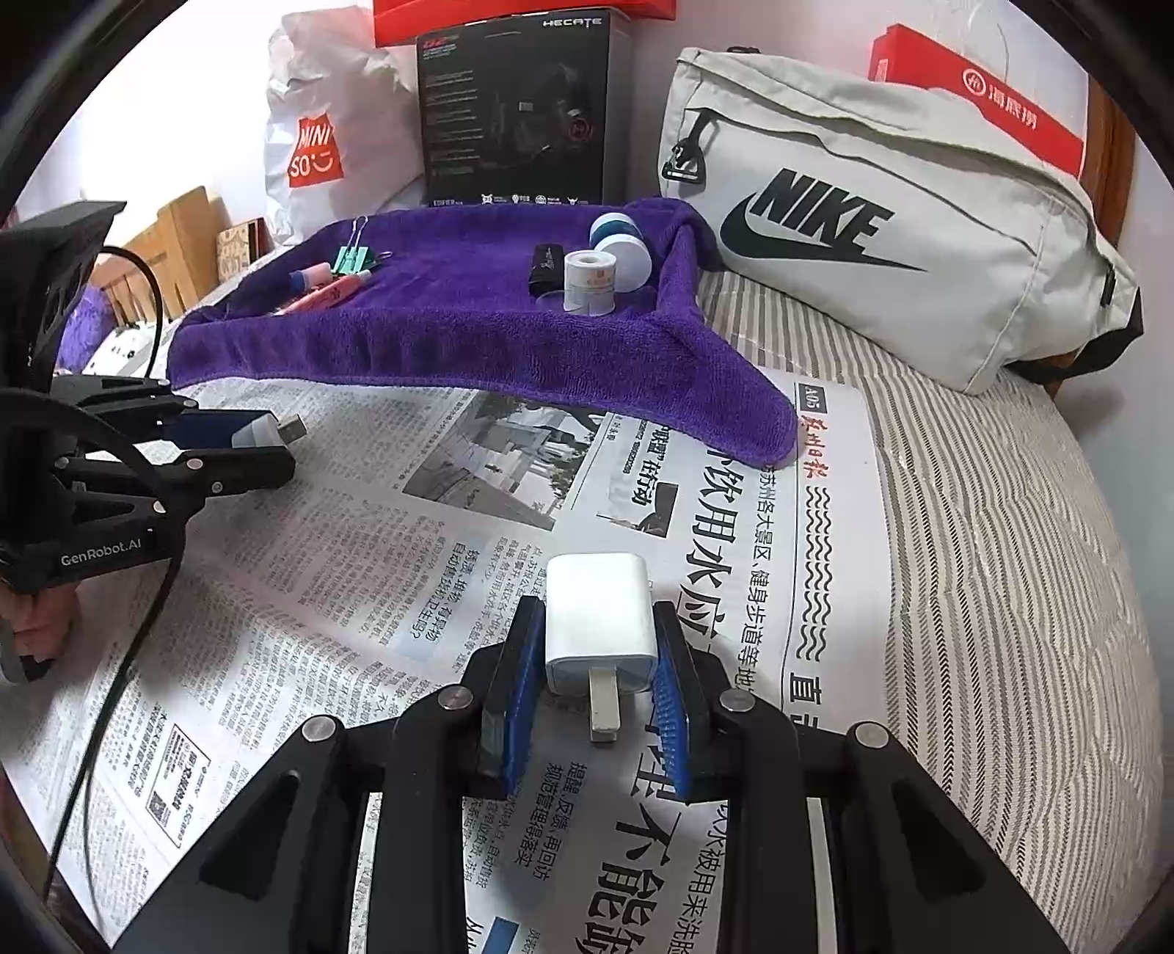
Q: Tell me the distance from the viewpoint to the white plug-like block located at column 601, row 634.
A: roughly 9.8 centimeters
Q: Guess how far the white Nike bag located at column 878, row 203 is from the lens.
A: roughly 19.2 centimeters
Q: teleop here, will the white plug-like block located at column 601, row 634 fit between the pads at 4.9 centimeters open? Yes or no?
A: yes
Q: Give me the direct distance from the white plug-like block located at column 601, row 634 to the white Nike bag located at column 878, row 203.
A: roughly 28.8 centimeters
